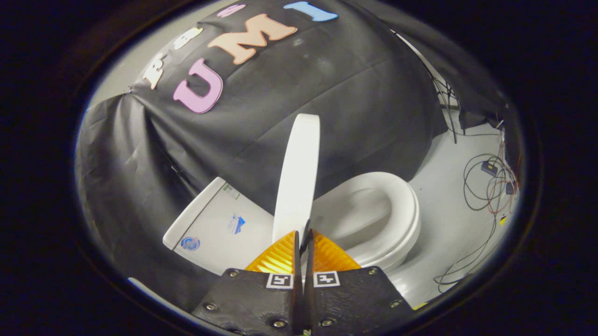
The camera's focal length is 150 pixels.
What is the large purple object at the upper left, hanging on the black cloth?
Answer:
It is a letter U.
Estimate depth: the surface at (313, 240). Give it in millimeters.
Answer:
About 120 millimeters.
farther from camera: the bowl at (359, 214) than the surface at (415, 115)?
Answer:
No.
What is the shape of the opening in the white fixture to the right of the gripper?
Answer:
Oval
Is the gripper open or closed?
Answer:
Closed
